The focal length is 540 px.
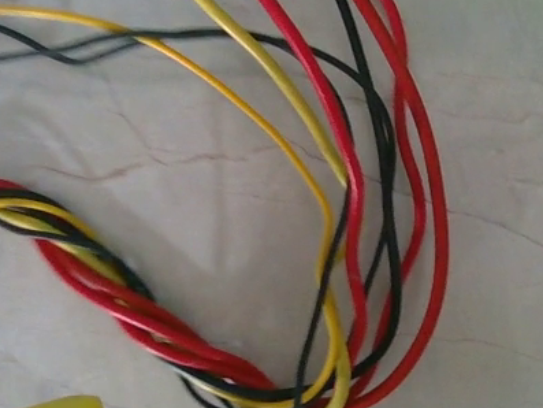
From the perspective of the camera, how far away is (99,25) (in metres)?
0.14

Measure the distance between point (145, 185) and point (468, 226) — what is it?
0.08 metres

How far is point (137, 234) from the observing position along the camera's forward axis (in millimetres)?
144

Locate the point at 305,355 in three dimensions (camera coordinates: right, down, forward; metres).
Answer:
(0.009, 0.037, 0.132)

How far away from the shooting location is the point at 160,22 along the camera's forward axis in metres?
0.14

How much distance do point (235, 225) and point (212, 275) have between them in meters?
0.01

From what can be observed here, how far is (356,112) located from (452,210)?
35mm

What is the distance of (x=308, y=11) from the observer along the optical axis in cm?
13.9

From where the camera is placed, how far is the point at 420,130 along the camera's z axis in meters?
0.13

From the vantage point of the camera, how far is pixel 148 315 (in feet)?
0.45

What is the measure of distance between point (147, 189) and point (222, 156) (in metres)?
0.02

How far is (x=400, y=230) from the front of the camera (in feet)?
0.44

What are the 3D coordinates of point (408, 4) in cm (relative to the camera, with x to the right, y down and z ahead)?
(3.5, -5.1, 13.6)

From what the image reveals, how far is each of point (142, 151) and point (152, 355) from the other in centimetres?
5.3

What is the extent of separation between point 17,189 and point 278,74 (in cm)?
7.3

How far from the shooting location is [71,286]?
138 mm

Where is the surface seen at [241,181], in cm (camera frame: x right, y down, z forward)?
(-0.7, -0.6, 14.1)

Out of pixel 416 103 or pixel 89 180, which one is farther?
pixel 89 180

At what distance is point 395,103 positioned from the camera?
0.13 m
